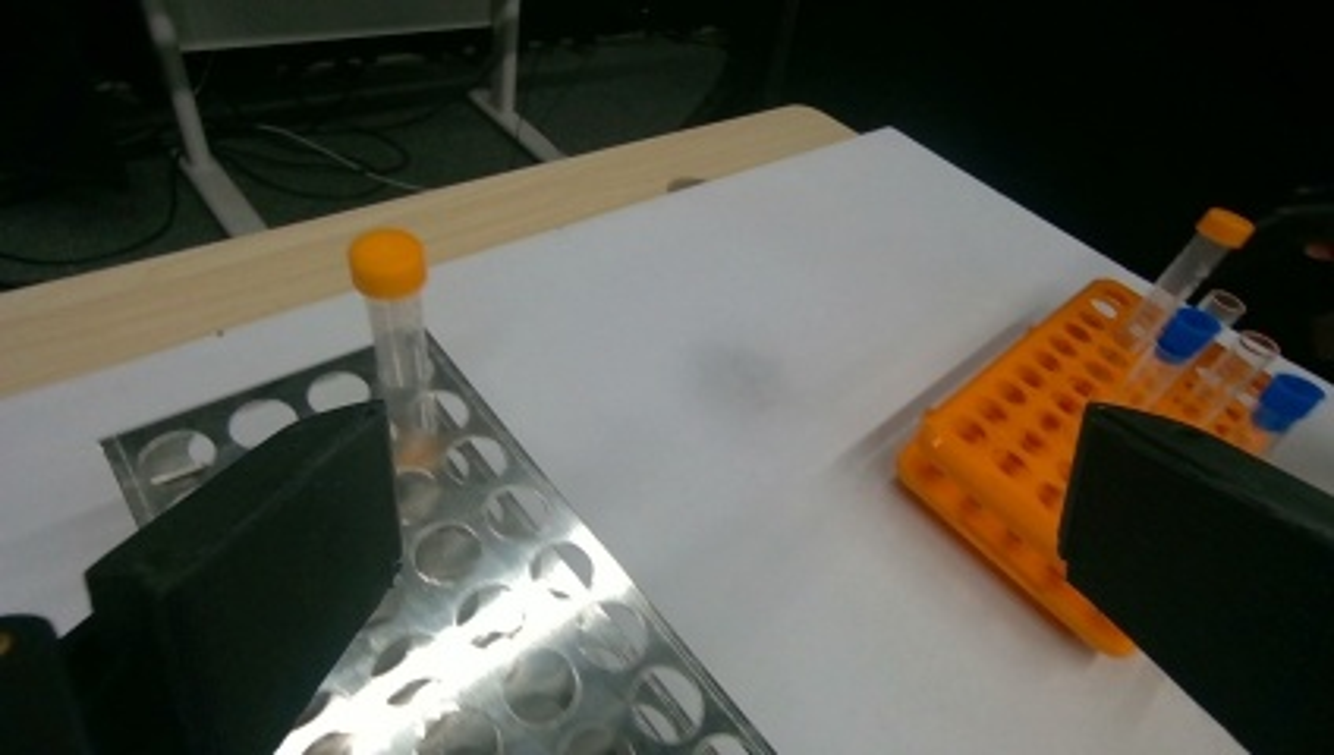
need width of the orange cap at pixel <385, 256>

Best guess: 2.1 cm.

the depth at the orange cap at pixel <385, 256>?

Roughly 19.5 cm from the viewpoint.

